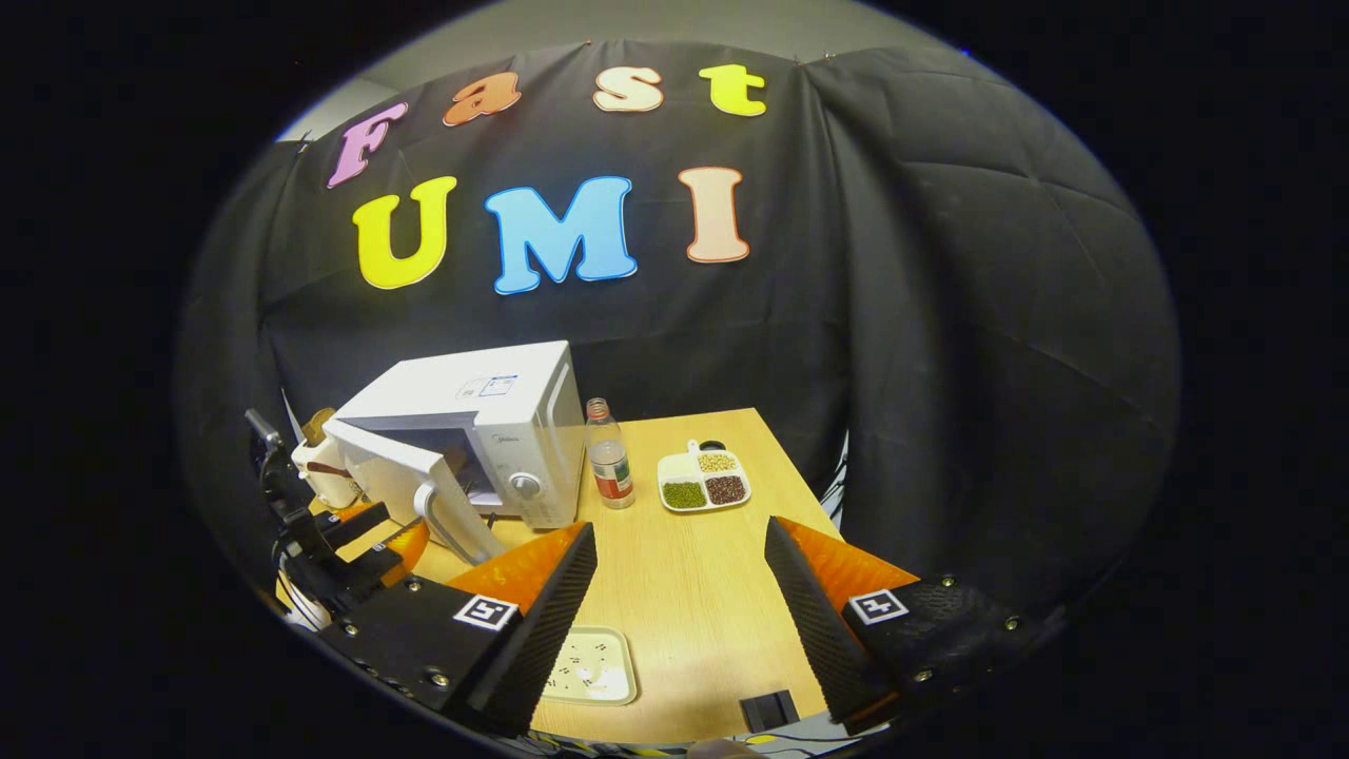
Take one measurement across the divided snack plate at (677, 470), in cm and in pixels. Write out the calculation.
Real span ≈ 16.5 cm
Edge pixels: (658, 480), (743, 470)
Apparent span = √((743 - 658)² + (480 - 470)²) = 86 px
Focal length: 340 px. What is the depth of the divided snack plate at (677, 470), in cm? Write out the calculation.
Distance = focal length · real span / apparent span = 340 · 16.5 / 86 = 65.2 cm
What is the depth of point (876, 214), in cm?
60.7
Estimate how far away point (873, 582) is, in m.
0.077
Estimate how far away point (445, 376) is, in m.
0.498
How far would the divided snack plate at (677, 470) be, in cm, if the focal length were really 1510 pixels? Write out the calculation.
Distance = focal length · real span / apparent span = 1510 · 16.5 / 86 = 289.7 cm
